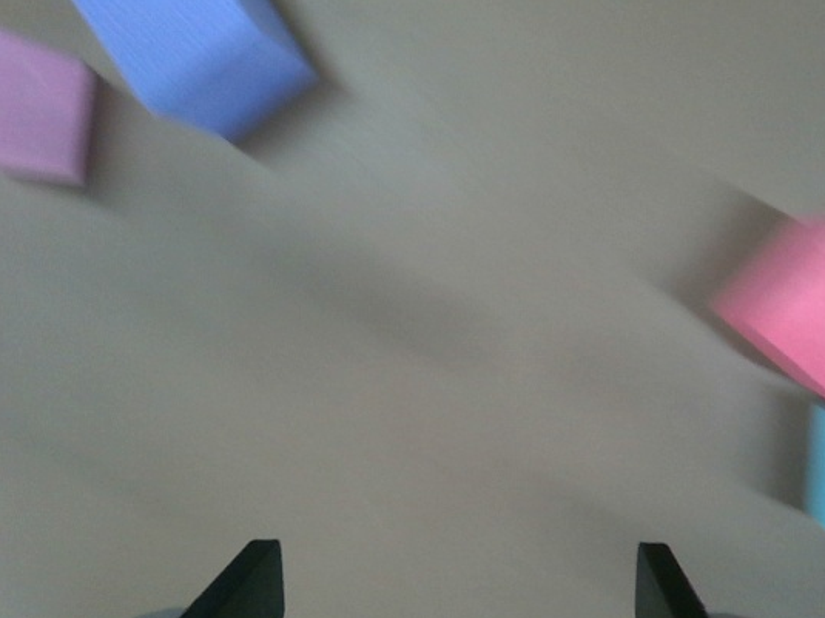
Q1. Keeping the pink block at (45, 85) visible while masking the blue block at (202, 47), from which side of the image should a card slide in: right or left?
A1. right

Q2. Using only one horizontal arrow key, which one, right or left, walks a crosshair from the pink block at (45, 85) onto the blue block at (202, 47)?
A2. right

